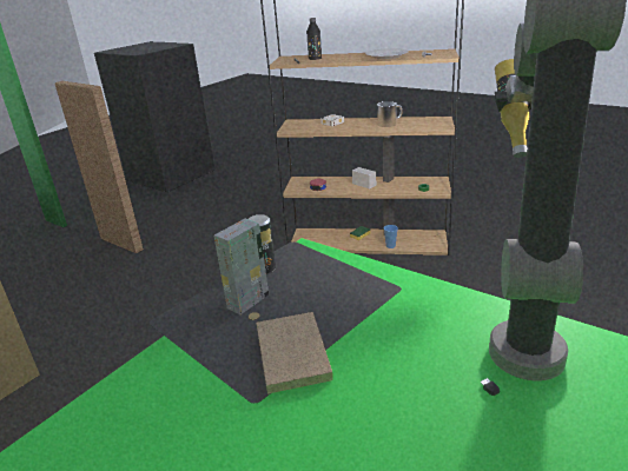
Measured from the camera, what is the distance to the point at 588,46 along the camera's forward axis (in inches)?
25.91

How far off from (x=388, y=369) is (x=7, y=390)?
64.94 inches

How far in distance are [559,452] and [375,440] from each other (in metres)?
0.261

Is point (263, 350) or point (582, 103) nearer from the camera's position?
point (582, 103)

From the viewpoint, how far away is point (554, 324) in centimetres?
83.9

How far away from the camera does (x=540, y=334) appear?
0.837m

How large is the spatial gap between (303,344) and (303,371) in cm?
6.9

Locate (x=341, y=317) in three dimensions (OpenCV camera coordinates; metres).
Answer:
(0.054, 0.165, 1.037)

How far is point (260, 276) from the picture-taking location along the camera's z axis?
108.4cm

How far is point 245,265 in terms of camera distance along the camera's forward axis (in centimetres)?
103.8

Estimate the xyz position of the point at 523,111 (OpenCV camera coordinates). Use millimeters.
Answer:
(469, -278, 1130)

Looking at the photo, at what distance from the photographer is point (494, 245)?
2.601 metres

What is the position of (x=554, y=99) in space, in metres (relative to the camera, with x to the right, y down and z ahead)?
(0.328, -0.186, 0.689)

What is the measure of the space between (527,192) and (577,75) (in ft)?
0.581

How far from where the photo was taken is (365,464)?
29.24 inches

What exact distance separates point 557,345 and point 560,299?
0.409ft

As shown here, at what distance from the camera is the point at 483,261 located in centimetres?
247.5

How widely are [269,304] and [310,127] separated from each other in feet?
4.906

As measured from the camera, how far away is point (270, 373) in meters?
0.885
